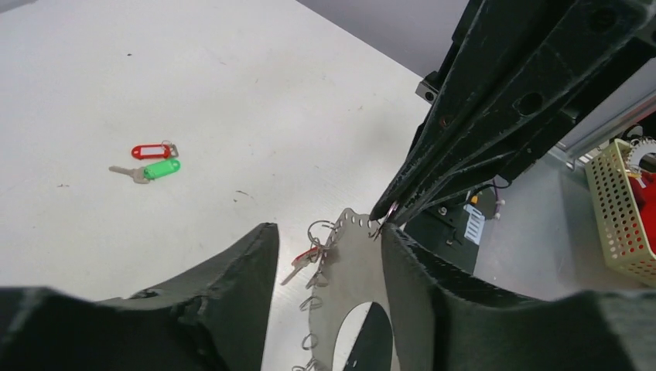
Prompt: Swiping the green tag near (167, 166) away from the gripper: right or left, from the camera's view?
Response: Left

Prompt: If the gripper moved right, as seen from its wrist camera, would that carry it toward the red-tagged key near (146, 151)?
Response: No

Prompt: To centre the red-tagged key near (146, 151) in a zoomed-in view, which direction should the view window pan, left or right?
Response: Left

